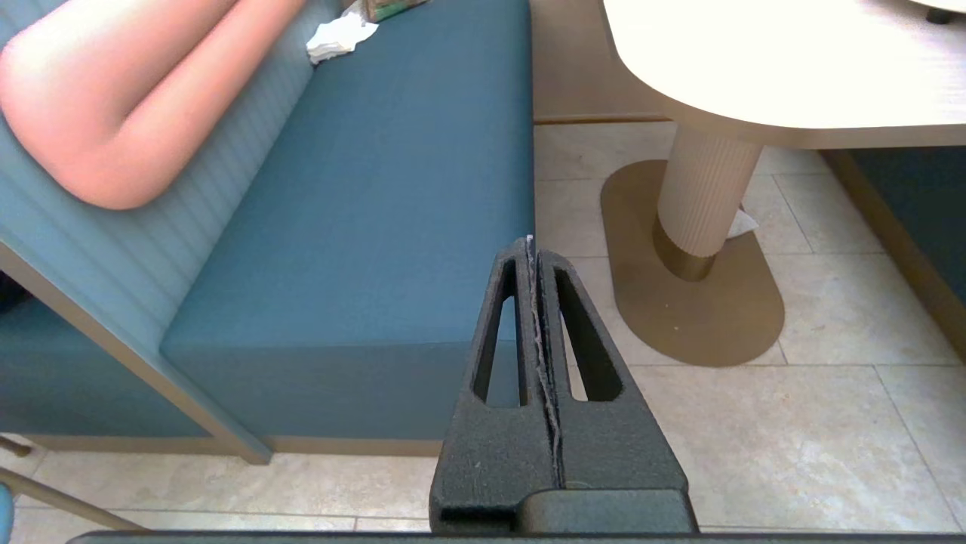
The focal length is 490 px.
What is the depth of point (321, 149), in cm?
89.7
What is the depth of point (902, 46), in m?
0.446
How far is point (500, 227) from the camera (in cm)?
73.2
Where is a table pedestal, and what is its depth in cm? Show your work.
Pixel: (696, 289)
Edges: (676, 136), (707, 366)
Size in the image = √((707 − 676)² + (366 − 136)²) = 232 px
Real size ≈ 48.8 cm
Depth = focal length × real size / size in the image = 490 × 48.8 / 232 = 103.1 cm
